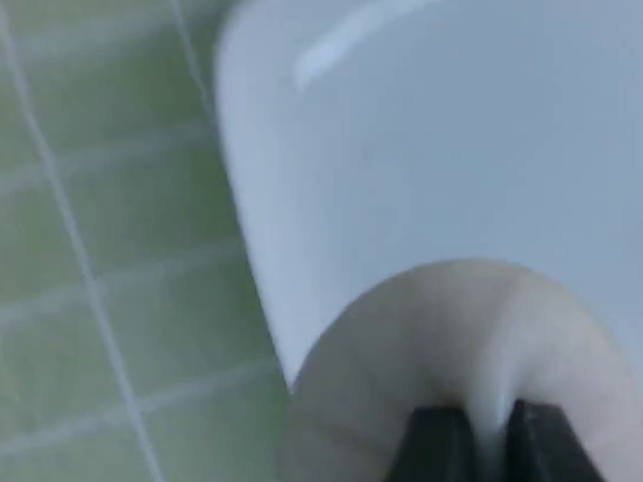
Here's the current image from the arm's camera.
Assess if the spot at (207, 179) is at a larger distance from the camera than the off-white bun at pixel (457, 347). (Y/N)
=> Y
